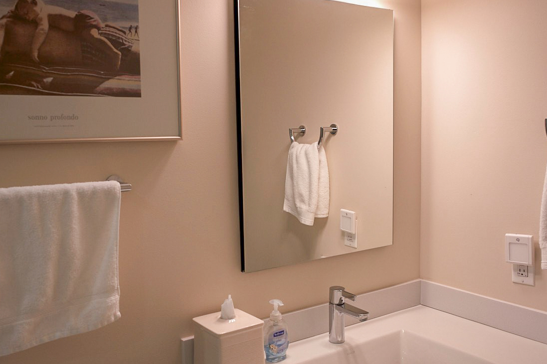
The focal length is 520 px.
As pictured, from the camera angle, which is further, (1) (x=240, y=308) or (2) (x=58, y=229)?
(1) (x=240, y=308)

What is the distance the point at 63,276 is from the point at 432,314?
51.2 inches

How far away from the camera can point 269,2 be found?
1.49m

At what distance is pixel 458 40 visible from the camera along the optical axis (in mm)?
1779

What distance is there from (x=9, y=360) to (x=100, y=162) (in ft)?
1.61

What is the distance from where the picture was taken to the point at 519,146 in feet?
5.33

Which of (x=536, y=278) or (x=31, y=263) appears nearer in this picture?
(x=31, y=263)

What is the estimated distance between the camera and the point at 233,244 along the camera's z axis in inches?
58.4

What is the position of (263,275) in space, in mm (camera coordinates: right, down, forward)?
(-32, 279, 1550)

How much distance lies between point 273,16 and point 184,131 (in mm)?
436

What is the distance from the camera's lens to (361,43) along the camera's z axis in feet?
5.63

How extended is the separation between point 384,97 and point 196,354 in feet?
3.40

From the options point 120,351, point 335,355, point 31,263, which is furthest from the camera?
point 335,355

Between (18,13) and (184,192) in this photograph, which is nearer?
(18,13)

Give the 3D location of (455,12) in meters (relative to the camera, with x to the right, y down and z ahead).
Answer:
(0.61, -0.57, 1.79)

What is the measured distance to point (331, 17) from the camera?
163 cm

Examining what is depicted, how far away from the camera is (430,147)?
6.25 feet

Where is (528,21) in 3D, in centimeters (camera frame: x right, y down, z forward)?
(76, -48, 158)

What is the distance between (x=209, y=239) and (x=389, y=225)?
709mm

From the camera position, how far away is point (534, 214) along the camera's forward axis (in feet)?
5.24

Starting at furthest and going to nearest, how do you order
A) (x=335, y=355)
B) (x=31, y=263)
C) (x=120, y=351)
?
(x=335, y=355), (x=120, y=351), (x=31, y=263)

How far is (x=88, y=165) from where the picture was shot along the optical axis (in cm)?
123

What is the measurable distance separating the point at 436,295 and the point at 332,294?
53 cm
